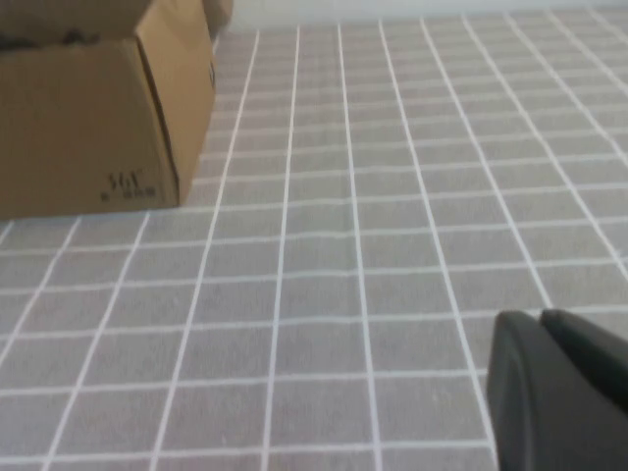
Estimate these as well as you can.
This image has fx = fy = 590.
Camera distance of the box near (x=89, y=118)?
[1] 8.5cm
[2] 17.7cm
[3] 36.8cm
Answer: [3] 36.8cm
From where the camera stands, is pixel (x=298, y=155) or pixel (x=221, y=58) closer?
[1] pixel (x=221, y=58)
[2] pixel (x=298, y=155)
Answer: [2] pixel (x=298, y=155)
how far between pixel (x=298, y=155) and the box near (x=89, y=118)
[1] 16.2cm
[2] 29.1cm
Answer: [1] 16.2cm
